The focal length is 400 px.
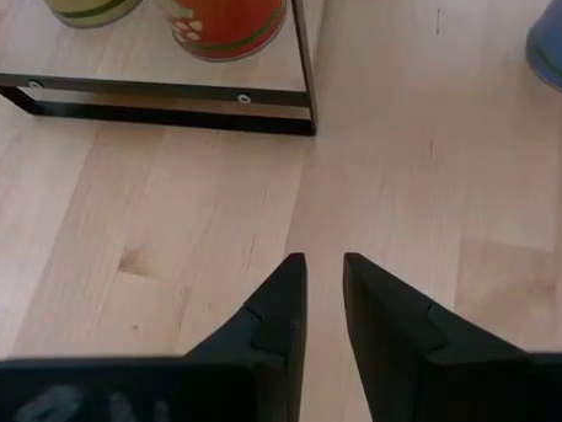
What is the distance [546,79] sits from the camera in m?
0.229

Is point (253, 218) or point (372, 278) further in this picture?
point (253, 218)

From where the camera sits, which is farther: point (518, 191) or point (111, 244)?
point (111, 244)

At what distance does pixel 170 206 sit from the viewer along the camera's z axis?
0.794 ft

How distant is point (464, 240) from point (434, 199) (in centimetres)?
2.7

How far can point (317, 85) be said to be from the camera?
252mm

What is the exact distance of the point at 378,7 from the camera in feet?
0.868

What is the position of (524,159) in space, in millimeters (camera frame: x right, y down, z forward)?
(138, -29, 219)

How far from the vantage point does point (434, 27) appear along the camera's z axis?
9.99 inches

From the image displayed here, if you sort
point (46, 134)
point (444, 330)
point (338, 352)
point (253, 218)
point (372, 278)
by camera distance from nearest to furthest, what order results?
point (444, 330)
point (372, 278)
point (338, 352)
point (253, 218)
point (46, 134)

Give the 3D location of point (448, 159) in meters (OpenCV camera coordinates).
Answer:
(0.096, -0.030, 0.226)

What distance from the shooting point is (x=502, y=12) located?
250mm

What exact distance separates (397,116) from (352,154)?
3.7 cm

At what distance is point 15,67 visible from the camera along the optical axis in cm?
23.3

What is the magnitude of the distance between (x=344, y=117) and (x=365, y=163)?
3.3 cm

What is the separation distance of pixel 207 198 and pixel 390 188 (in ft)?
0.353

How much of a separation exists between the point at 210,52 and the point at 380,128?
0.350 feet

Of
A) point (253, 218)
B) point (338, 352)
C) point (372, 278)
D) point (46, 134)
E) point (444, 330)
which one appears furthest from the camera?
point (46, 134)

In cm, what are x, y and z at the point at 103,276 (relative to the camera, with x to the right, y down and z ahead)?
(-10.3, 3.8, 23.4)

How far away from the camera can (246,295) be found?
0.219 meters

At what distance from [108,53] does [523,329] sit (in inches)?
10.48

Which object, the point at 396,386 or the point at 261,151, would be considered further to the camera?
the point at 261,151

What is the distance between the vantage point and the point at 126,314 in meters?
0.225
